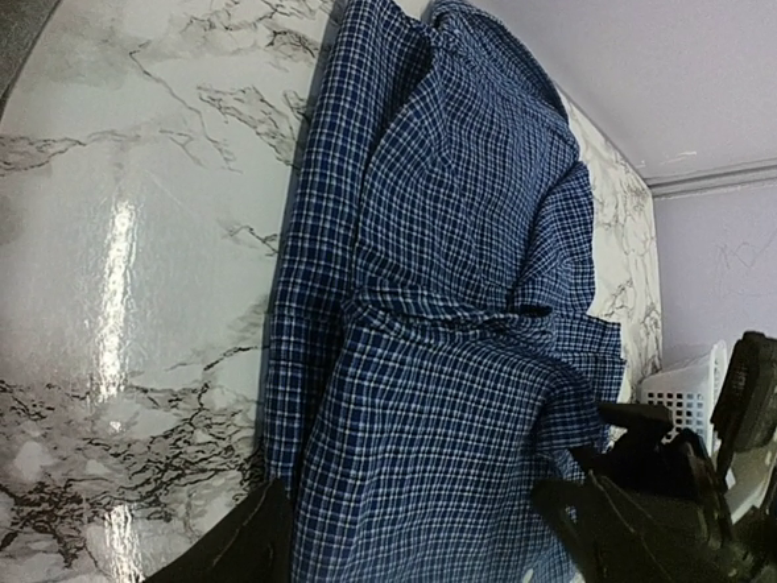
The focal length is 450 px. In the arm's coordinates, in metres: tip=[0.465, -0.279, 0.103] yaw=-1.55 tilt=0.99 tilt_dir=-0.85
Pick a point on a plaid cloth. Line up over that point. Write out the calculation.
Plaid cloth: pixel (441, 359)
Going straight down, the gripper lands at: (259, 443)
Gap right in the picture ≈ 0.057 m
Gap up in the picture ≈ 0.032 m
Picture right, in the arm's axes = (cos(yaw), sin(yaw)) = (cos(-1.55), sin(-1.55)) = (0.021, -1.000)
Picture up, in the arm's axes = (-sin(yaw), cos(yaw)) = (1.000, 0.021)
Move = gap right × picture right + gap up × picture up = 0.057 × (0.021, -1.000) + 0.032 × (1.000, 0.021) = (0.033, -0.056) m
Goal = tip + move = (0.465, -0.279) + (0.033, -0.056) = (0.498, -0.335) m
Distance to move = √(0.033² + (-0.056)²) = 0.065 m
Lined up before moving (within 0.02 m)? 0.065 ≥ 0.02, so no
